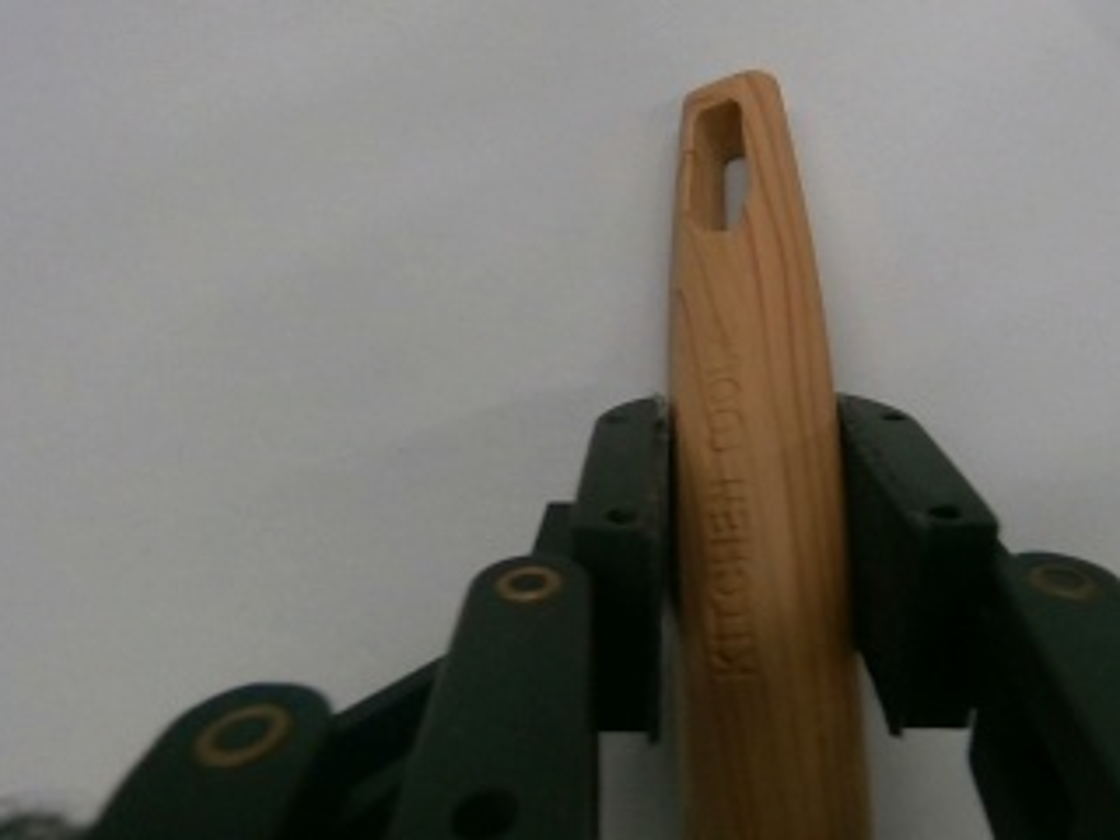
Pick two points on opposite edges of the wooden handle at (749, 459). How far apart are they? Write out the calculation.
Physical size ~ 1.8 cm
Edges: (676, 464), (837, 454)
Size in pixels = sqrt((837 - 676)**2 + (464 - 454)**2) = 161 px
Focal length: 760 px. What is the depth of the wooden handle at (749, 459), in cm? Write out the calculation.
Depth = focal length * physical size / size in pixels = 760 * 1.8 / 161 = 8.5 cm
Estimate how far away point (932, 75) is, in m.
0.124
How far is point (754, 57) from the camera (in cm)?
12.6
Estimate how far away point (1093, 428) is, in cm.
11.0
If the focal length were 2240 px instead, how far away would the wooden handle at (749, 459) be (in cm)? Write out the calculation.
Depth = focal length * physical size / size in pixels = 2240 * 1.8 / 161 = 25.0 cm
